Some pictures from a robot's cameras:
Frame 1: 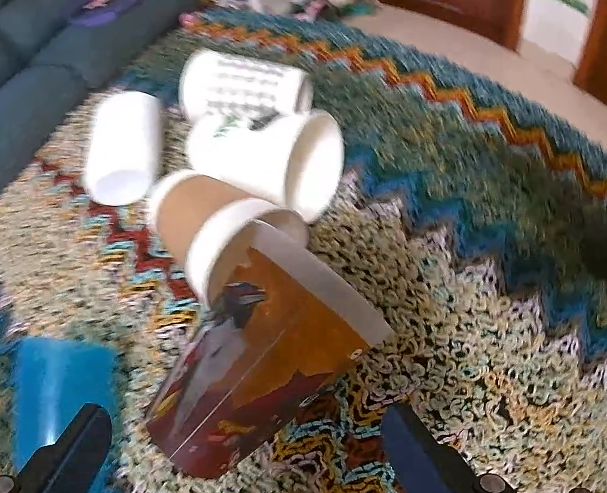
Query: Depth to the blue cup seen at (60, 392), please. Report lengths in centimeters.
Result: Approximately 15.7 centimetres
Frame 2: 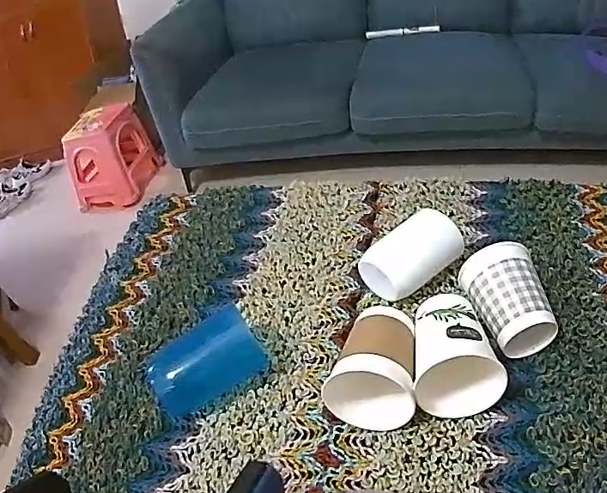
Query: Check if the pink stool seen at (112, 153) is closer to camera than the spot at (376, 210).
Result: No
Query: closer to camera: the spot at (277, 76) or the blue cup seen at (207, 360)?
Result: The blue cup seen at (207, 360)
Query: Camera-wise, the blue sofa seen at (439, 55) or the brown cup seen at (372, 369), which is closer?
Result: The brown cup
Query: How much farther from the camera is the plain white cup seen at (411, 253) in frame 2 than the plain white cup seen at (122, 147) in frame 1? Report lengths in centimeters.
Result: 23.3 centimetres
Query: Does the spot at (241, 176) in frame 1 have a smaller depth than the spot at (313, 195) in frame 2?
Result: Yes
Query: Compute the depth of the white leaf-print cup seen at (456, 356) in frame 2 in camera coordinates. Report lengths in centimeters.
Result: Approximately 35.5 centimetres
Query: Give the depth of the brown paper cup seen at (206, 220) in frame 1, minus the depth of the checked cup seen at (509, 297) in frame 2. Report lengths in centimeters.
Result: -22.6 centimetres
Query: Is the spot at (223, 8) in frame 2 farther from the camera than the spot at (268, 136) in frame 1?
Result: Yes
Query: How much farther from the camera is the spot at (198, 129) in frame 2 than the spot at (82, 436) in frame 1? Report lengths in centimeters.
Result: 164.9 centimetres
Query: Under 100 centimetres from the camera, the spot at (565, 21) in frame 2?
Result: No
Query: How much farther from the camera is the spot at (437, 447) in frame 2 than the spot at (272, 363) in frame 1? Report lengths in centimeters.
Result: 23.5 centimetres
